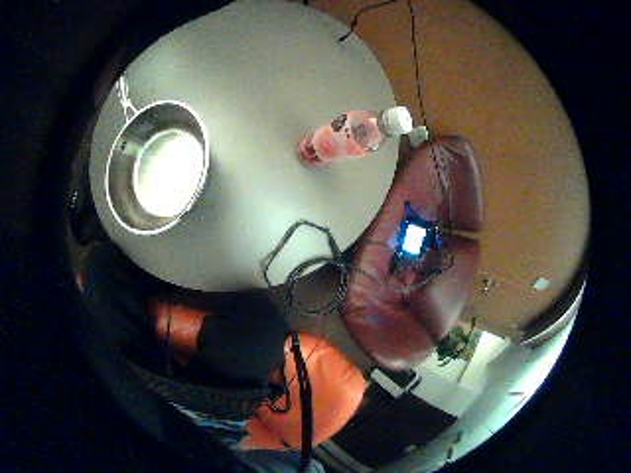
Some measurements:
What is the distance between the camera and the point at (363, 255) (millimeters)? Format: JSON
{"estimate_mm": 431}
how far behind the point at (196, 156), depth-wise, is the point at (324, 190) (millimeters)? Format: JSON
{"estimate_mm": 159}
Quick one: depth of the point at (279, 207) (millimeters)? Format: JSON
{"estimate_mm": 294}
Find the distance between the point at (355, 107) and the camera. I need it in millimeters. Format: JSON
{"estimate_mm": 350}
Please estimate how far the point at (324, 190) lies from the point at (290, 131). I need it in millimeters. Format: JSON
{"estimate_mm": 153}
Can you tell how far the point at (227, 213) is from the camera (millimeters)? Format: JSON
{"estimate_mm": 249}
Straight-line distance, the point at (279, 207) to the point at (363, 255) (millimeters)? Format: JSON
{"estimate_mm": 281}
